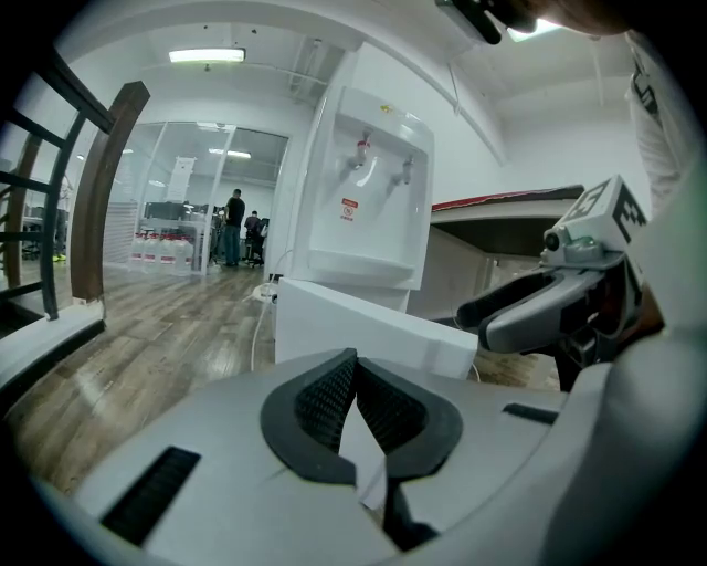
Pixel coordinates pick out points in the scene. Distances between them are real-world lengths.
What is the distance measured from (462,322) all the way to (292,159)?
118.83 inches

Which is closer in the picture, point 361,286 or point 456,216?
point 361,286

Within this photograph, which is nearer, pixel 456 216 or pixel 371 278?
pixel 371 278

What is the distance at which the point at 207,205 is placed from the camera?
1.84m

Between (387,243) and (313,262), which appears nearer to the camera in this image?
(313,262)

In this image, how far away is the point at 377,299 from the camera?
355 mm

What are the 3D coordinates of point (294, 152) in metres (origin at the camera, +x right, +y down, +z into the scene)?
(-0.948, -2.032, 2.188)

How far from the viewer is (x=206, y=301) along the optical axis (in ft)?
3.50

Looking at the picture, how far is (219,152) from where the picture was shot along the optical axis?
1.73 metres

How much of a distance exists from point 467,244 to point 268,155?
366.6 cm

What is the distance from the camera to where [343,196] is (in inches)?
12.63

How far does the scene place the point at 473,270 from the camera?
4.559 feet

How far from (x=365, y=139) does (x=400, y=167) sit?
128mm

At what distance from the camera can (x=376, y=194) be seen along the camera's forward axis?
1.135 feet

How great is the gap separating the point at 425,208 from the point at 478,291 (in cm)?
160.6

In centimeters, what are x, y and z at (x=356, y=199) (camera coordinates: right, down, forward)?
(0.4, -17.0, 33.2)

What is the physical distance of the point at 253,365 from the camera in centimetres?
57.3
